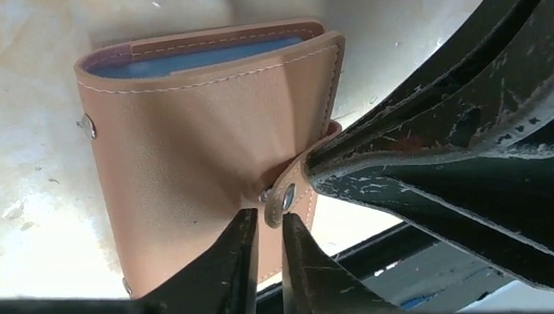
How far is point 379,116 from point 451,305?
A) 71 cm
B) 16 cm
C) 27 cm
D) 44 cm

C

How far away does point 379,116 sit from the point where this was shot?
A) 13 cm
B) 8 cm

A

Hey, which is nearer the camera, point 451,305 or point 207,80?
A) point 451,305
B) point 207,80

B

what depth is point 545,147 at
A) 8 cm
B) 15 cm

A

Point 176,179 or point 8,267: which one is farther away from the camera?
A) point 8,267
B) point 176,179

A

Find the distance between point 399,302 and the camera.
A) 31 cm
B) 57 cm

A

